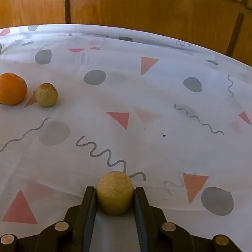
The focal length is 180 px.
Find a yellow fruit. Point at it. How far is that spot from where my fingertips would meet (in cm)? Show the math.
Where the fingertips would meet: pixel (116, 193), depth ~ 12.9 cm
Yellow fruit: pixel (114, 197), depth ~ 10.7 cm
Forward = object depth - fingertip depth = 10.7 - 12.9 = -2.2 cm
Right of the fingertips ~ -0.1 cm
Down from the fingertips ~ -0.4 cm
Straight-line distance = sqrt(forward**2 + right**2 + down**2) = sqrt((-2.2)**2 + (-0.1)**2 + (-0.4)**2) = 2.2 cm
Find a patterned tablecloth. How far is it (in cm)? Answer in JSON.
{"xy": [147, 115], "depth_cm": 18.5}
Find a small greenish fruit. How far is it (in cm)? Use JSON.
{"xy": [46, 94], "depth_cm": 17.0}
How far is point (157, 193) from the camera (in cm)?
12.8
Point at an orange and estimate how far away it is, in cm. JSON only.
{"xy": [10, 88], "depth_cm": 16.3}
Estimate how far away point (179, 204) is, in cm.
12.3
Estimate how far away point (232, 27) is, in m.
0.265
